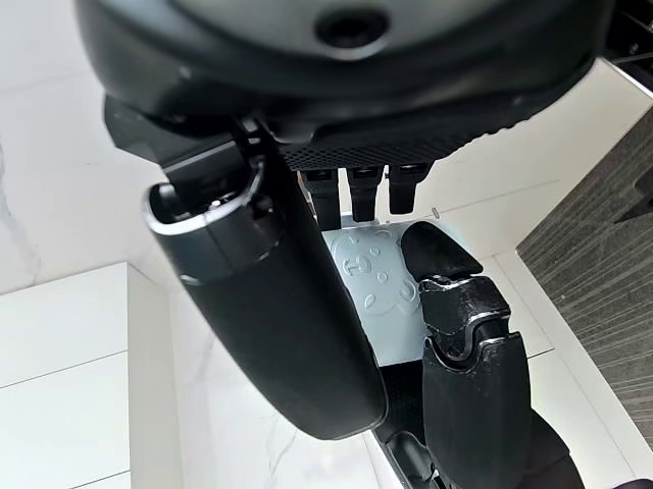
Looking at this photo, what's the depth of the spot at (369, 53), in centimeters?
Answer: It's roughly 4.5 cm from the lens.
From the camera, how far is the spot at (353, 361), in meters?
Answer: Approximately 0.084 m.
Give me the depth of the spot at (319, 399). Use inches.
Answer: 3.3 in from the camera.
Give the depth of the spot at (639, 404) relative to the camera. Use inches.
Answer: The camera is 35.1 in from the spot at (639, 404).
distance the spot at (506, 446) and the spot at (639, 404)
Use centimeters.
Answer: Close to 123.0 cm.
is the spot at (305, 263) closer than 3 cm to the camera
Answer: no
